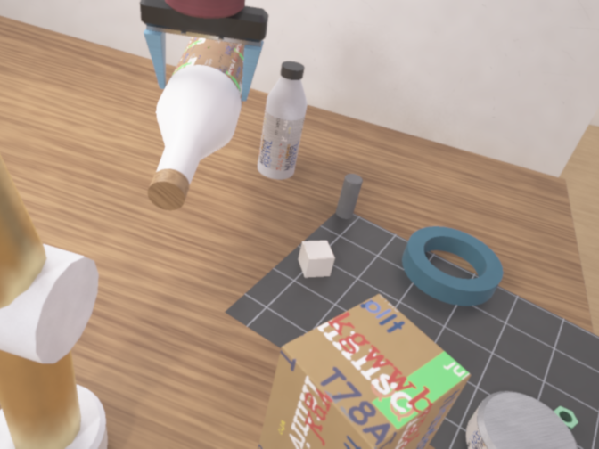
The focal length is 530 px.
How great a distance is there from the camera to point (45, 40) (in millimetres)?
992

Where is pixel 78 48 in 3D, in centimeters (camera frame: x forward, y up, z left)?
(98.7, 33.4, 41.9)

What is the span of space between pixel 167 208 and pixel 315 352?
0.670 feet

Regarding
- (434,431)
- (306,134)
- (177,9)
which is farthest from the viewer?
(306,134)

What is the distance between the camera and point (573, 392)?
539 millimetres

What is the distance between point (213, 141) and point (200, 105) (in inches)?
1.31

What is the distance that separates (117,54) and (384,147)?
0.54 metres

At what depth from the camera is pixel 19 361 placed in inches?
11.66

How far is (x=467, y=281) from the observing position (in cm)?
60.7

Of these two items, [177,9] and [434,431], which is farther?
[177,9]

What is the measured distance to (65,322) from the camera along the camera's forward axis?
0.29 m

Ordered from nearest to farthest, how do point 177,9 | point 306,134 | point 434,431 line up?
point 434,431 → point 177,9 → point 306,134

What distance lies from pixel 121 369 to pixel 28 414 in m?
0.14

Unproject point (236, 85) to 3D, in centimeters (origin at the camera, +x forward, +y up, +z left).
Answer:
(51.6, 13.6, 6.2)

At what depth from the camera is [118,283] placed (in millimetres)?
546

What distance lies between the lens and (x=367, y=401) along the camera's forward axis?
0.845ft

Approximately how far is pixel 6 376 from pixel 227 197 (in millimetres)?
420

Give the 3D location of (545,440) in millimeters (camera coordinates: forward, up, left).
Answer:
(447, -180, -205)

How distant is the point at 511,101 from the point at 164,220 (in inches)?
25.11

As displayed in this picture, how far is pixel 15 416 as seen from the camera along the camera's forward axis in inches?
13.00

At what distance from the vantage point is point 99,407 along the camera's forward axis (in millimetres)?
400
